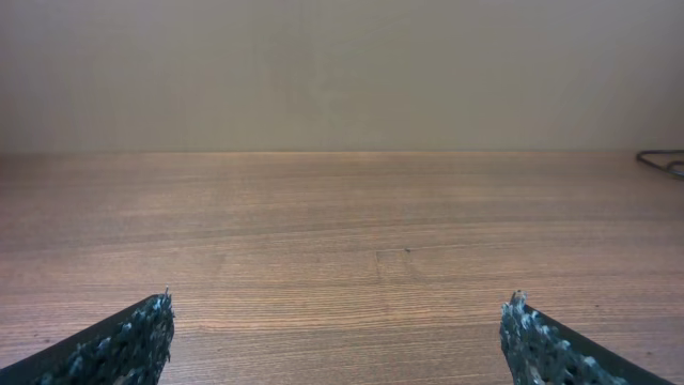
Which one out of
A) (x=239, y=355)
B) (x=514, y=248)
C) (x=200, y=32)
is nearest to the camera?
(x=239, y=355)

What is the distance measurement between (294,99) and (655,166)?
641mm

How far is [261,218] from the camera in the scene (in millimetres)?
430

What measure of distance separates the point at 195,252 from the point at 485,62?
523 millimetres

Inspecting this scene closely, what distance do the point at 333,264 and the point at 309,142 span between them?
12.08 inches

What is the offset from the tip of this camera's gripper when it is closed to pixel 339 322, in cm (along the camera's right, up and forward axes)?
(-0.2, -7.8, 20.4)

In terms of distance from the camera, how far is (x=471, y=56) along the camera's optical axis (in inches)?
22.14

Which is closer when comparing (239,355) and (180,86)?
(239,355)

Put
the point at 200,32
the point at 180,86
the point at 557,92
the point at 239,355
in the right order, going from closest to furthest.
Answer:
1. the point at 239,355
2. the point at 200,32
3. the point at 180,86
4. the point at 557,92

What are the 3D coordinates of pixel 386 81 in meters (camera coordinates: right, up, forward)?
(0.072, 0.185, 0.574)

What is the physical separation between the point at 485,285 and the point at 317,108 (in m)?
0.386

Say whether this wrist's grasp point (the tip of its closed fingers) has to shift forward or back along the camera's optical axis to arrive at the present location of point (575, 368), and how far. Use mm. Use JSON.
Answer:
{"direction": "back", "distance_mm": 28}

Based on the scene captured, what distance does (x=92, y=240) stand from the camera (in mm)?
385

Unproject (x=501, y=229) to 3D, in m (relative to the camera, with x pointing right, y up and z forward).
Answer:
(0.197, -0.044, 0.428)

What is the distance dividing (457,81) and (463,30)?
79 millimetres

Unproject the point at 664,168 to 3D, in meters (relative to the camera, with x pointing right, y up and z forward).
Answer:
(0.557, 0.044, 0.594)

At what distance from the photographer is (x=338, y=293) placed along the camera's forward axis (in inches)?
12.95

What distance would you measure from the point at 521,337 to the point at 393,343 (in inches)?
8.47

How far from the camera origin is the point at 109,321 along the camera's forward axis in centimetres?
7.3

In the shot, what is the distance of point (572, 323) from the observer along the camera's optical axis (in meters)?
0.306

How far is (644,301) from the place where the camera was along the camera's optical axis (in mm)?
332

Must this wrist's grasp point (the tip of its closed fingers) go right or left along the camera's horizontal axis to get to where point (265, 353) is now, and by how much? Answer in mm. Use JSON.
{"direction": "left", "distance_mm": 60}

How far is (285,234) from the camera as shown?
0.404 m

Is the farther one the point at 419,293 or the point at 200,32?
the point at 200,32

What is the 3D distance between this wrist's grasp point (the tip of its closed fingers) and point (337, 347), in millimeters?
204

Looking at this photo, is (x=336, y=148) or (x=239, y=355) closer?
(x=239, y=355)

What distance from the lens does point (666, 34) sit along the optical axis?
56.5cm
